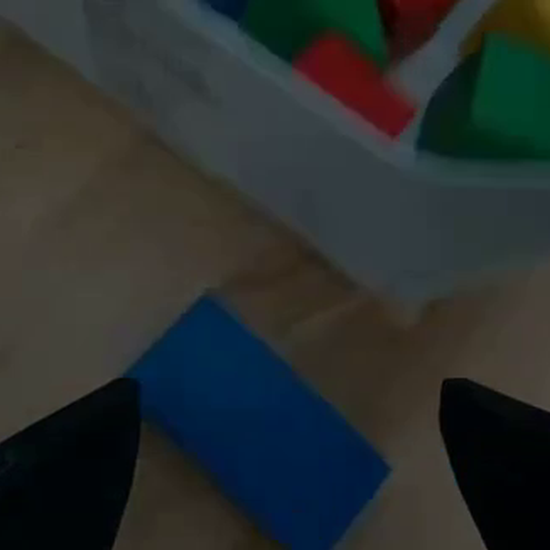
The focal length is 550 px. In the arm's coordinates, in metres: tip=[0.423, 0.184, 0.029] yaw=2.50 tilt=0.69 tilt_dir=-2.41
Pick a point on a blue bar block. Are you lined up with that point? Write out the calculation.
Blue bar block: pixel (255, 427)
Spot straight below the gripper: (273, 412)
Error right in the image ≈ -0.004 m
Error up in the image ≈ -0.004 m
Image right, in the arm's axes = (cos(yaw), sin(yaw)) = (cos(2.50), sin(2.50)) = (-0.801, 0.598)
Image up, in the arm's axes = (-sin(yaw), cos(yaw)) = (-0.598, -0.801)
Move = error right * image right + error up * image up = -0.004 * (-0.801, 0.598) + (-0.004) * (-0.598, -0.801) = (0.006, 0.001) m
New position = tip + move = (0.423, 0.184) + (0.006, 0.001) = (0.429, 0.185) m
Distance to move = sqrt(0.006^2 + 0.001^2) = 0.006 m
Lined up (within 0.02 m)? 0.006 < 0.02, so yes
